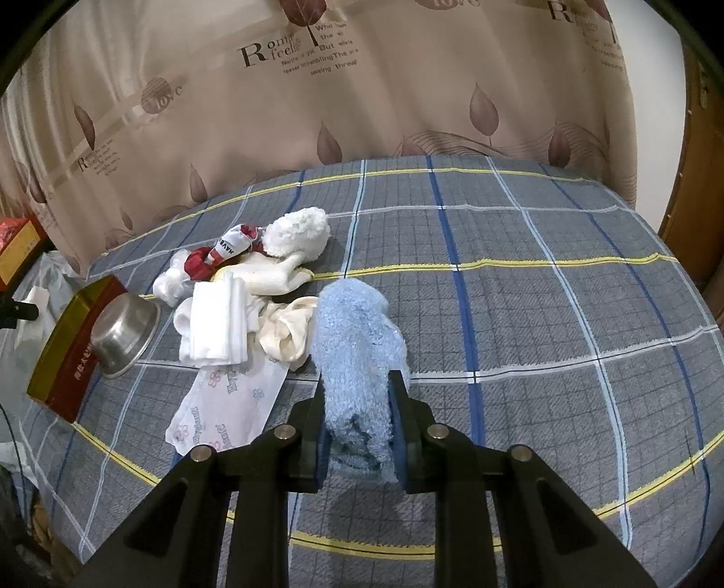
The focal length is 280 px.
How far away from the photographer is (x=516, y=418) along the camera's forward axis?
143mm

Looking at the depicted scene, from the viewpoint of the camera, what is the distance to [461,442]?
0.07 m

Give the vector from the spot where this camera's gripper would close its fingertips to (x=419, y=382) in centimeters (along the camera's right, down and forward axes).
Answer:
(3.7, 1.3, 4.6)

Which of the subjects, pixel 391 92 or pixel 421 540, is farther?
pixel 391 92

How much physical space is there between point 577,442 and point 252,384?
21.8cm

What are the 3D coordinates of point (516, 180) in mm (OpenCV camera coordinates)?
(235, -191, 342)

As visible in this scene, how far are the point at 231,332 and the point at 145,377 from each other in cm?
15.3

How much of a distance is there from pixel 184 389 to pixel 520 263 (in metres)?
0.33

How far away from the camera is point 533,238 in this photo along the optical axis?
25.1 cm

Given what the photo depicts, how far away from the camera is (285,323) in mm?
194

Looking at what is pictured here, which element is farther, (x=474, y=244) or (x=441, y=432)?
(x=474, y=244)

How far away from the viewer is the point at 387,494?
0.13 metres

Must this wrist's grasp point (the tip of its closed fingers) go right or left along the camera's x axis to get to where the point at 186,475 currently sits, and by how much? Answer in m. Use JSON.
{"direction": "left", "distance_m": 0.045}

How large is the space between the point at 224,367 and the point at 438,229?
0.804 ft

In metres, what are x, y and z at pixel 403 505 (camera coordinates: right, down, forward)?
(0.024, 0.109, 0.123)

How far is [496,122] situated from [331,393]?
0.49m

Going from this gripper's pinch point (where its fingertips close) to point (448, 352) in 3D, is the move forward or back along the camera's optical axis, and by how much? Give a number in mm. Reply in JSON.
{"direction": "forward", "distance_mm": 57}

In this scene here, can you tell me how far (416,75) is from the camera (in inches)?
12.18

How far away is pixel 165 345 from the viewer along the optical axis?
0.24 metres

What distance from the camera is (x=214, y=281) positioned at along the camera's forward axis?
0.669 feet

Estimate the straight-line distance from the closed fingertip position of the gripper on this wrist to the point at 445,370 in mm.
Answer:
74

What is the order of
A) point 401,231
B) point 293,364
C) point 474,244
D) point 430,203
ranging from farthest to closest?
point 430,203, point 401,231, point 474,244, point 293,364

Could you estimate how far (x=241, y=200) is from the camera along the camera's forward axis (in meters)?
0.44

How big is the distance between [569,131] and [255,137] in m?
0.56

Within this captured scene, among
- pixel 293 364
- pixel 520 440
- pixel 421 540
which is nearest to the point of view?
pixel 421 540

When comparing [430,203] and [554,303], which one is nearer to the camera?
[554,303]

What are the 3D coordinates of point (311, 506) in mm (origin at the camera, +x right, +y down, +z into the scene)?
(-28, 116, 130)
